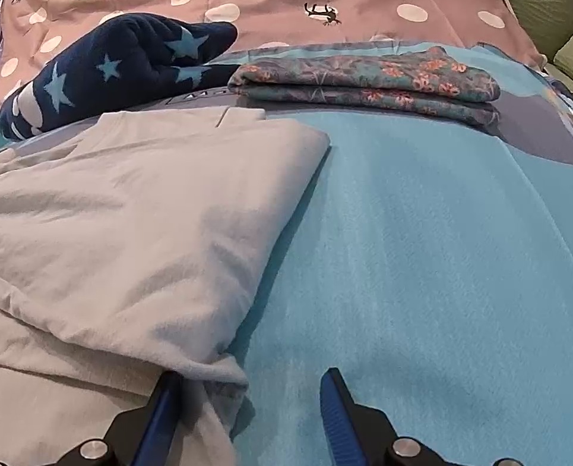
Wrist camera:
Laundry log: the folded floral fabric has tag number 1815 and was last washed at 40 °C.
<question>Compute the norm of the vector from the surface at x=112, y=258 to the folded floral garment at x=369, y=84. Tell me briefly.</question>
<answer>approx 21.4 cm</answer>
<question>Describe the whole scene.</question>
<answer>A pale beige or greyish piece of cloth lies folded on the left, with dark gripper fingers at the bottom edge of the view. Behind it are a navy fabric with stars and a folded grey floral fabric. A pink fabric with pale dots runs along the back.</answer>
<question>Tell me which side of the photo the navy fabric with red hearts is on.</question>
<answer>Upper left, but it has light-blue stars, not hearts.</answer>
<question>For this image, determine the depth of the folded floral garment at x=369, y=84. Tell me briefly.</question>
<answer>Looks like 25.4 cm.</answer>
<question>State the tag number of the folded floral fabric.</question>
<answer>1815</answer>
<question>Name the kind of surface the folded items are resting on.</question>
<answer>A mostly blue fabric cover</answer>
